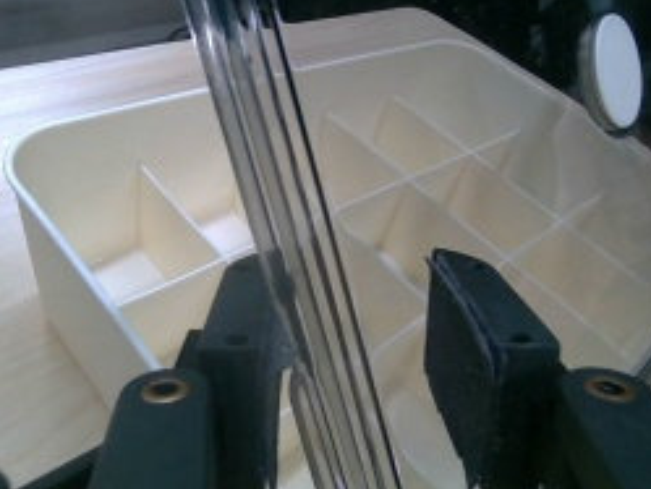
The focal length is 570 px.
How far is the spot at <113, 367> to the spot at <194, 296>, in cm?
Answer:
4.6
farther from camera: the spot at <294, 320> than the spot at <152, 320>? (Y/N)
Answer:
N
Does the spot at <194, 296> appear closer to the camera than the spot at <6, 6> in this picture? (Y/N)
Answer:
Y
